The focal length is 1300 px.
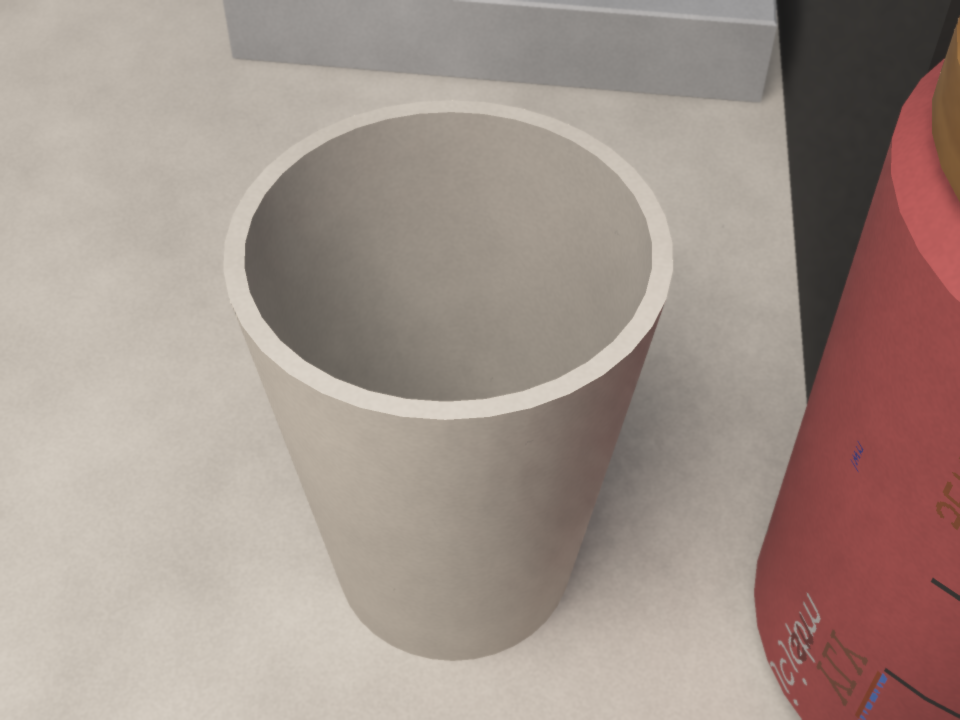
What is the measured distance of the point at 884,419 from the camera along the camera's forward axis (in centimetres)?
17.3

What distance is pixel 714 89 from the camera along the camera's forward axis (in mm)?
345

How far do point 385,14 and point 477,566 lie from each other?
0.182m

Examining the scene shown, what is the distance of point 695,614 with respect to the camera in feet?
0.813

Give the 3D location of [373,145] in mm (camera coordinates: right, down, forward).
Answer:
(-17, -35, 210)

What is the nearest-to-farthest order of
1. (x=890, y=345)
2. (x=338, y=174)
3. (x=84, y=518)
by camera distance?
(x=890, y=345)
(x=338, y=174)
(x=84, y=518)

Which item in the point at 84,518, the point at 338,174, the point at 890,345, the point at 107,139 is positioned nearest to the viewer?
the point at 890,345

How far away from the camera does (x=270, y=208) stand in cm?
19.9

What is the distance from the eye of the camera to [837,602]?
201mm

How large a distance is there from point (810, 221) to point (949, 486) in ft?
0.452

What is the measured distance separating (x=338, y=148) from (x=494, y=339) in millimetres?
52

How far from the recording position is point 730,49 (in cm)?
33.4

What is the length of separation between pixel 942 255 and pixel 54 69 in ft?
0.893

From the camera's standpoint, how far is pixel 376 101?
34.6 centimetres

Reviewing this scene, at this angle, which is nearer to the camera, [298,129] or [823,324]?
[823,324]

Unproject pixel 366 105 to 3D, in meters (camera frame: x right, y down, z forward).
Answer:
(-0.030, -0.068, 0.345)

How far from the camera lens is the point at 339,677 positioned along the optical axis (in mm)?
239

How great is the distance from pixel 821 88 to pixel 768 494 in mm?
95

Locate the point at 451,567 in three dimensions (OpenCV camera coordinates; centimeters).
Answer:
(-0.5, 3.3, 20.7)

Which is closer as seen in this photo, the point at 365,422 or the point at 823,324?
the point at 365,422

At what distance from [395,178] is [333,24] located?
5.62 inches

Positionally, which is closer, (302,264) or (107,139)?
(302,264)

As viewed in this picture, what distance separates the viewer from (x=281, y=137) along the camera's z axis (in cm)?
33.7
